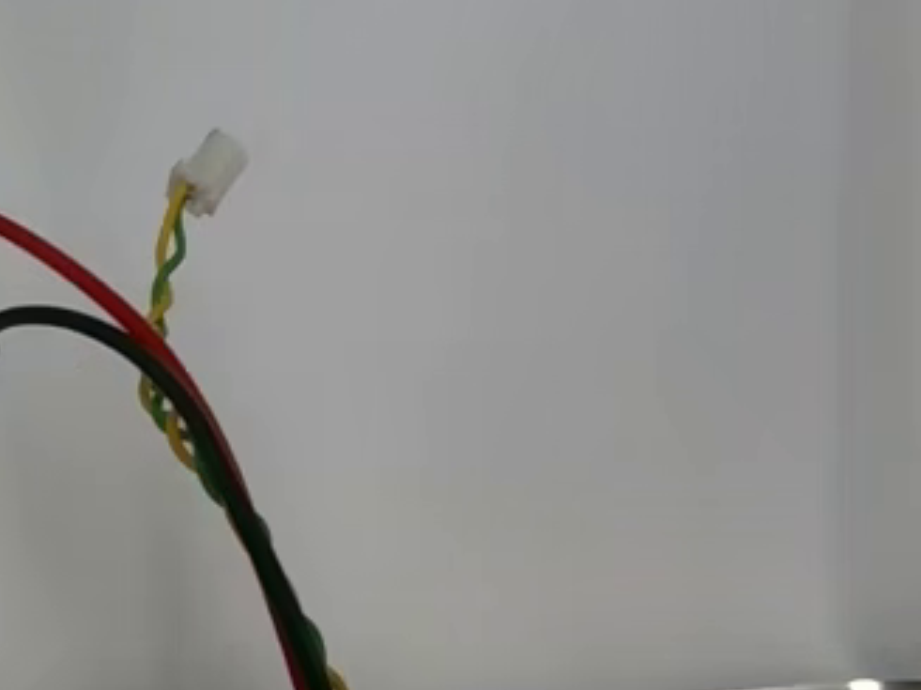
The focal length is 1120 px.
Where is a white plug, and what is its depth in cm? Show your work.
Position in the image: (218, 164)
Edge pixels: (189, 194), (235, 141)
Span in pixels = sqrt((235 - 189)**2 + (194 - 141)**2) = 70 px
Real span ~ 1.2 cm
Depth = focal length * real span / span in pixels = 1120 * 1.2 / 70 = 19.2 cm
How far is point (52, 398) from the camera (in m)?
0.21
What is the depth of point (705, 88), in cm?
19.2
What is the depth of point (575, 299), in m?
0.20
